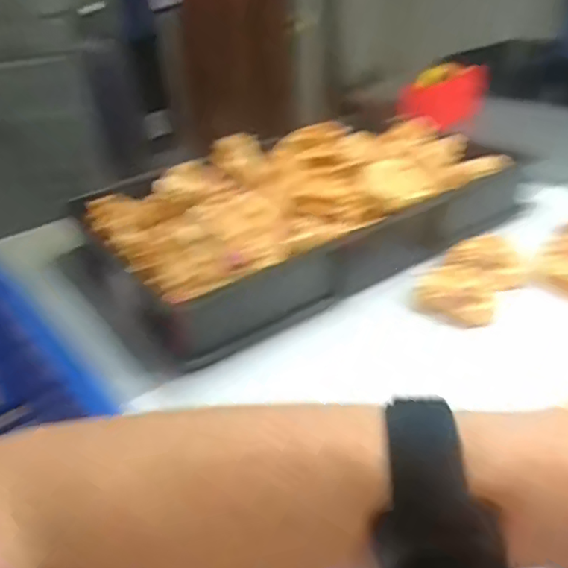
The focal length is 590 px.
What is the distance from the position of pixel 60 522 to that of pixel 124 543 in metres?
0.021

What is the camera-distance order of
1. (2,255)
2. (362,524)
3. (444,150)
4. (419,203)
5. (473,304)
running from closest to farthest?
(362,524)
(473,304)
(419,203)
(444,150)
(2,255)

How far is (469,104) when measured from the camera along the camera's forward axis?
1.266 m

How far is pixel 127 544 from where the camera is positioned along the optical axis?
182mm

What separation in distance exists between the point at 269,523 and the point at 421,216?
0.621m

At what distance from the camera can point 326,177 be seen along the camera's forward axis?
2.363ft

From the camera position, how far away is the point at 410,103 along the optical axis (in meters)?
1.274

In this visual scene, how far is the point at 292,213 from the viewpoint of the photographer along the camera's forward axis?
65.2 cm

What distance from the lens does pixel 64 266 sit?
0.892m

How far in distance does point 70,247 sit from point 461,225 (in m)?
0.573

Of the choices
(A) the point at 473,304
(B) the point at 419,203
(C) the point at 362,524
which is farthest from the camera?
(B) the point at 419,203

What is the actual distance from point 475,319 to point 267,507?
1.675ft

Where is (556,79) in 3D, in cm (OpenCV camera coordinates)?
(88.6, -66.5, 190.9)

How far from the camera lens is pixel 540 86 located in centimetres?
193.3

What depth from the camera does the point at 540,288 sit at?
0.676m

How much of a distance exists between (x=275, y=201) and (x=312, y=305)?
127 millimetres

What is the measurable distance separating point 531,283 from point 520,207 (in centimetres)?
21.2

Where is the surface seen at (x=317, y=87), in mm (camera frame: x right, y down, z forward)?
(63, -373, 1116)

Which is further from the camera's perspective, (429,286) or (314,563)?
(429,286)

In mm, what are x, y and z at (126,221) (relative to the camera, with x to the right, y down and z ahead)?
(-189, -75, 704)

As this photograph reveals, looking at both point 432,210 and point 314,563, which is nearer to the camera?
point 314,563

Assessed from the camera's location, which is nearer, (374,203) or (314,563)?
(314,563)

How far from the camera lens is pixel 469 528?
0.166 m
